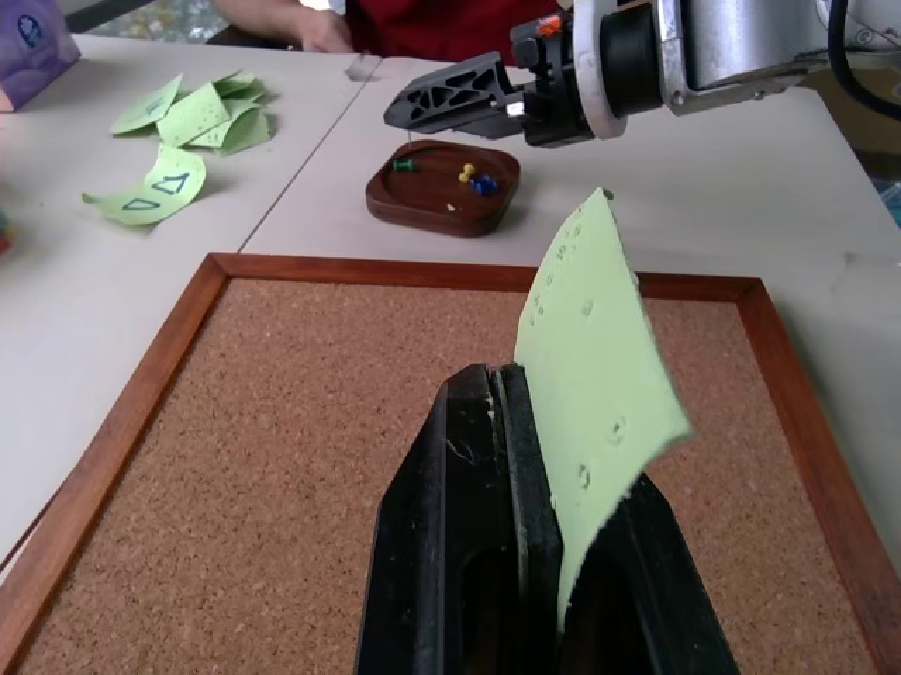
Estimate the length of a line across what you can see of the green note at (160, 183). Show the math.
Physical span ≈ 7.5 cm
Edge pixels: (107, 217), (200, 159)
Span in pixels = sqrt((200 - 107)^2 + (217 - 159)^2) = 110 px
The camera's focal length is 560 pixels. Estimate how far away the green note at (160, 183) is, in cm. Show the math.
Distance from the camera = focal length * physical span / span in pixels = 560 * 7.5 / 110 = 38.2 cm
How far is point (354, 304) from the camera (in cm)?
28.5
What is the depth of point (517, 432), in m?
0.07
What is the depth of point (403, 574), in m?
0.06
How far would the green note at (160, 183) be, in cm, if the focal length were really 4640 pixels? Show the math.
Distance from the camera = focal length * physical span / span in pixels = 4640 * 7.5 / 110 = 316.4 cm
